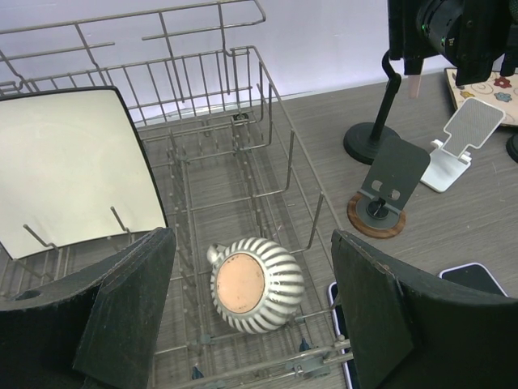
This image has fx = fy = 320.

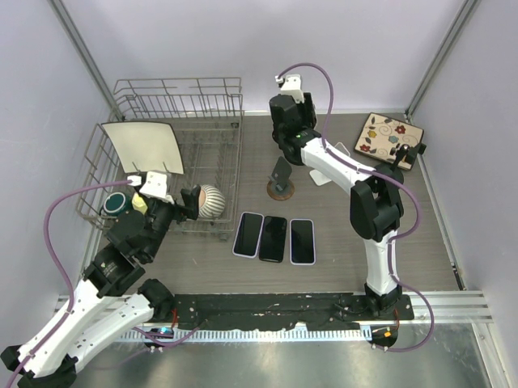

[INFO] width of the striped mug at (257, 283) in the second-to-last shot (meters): 0.096
